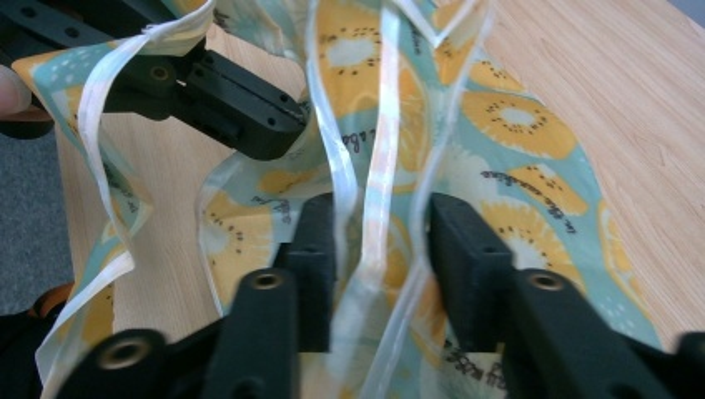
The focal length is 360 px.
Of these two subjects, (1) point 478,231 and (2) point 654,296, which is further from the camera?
(2) point 654,296

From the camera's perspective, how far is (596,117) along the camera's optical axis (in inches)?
11.90

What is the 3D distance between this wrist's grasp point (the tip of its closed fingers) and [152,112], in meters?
0.083

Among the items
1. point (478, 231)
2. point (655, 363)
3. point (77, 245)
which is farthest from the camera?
point (77, 245)

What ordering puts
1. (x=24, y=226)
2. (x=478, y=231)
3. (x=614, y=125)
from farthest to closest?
1. (x=24, y=226)
2. (x=614, y=125)
3. (x=478, y=231)

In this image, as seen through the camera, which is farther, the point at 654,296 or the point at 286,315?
the point at 654,296

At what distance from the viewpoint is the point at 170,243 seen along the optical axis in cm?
22.4

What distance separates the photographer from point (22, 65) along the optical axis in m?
0.092

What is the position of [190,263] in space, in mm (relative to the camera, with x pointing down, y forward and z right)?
(39, 219, -98)

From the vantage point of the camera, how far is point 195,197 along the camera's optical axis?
0.240 m

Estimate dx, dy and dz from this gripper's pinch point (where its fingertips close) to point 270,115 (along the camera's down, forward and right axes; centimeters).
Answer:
(-3.5, 1.1, -3.7)

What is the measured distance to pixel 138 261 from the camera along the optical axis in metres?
0.217

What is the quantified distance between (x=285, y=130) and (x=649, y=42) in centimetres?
41.8

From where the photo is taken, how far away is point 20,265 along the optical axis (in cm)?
82.4

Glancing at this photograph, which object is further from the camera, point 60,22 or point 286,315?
point 60,22

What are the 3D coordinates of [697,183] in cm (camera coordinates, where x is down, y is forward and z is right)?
(-1.2, 27.7, 26.6)

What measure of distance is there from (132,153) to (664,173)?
399 mm

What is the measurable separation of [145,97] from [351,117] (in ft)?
0.217

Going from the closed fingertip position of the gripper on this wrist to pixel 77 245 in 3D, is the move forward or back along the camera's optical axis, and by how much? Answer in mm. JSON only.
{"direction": "forward", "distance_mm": 107}

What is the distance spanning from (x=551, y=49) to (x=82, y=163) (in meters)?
0.404

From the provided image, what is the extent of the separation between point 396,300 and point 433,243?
0.057 ft

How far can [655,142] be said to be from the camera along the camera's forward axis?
0.294 meters

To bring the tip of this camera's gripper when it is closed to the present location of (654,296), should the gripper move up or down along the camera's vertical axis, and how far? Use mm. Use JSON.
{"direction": "down", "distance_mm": 56}

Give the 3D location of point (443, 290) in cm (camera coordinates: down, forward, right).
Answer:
(2.2, 8.8, 2.2)

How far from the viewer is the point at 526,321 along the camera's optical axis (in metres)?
0.061

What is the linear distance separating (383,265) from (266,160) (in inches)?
2.67

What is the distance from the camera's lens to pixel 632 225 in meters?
0.254
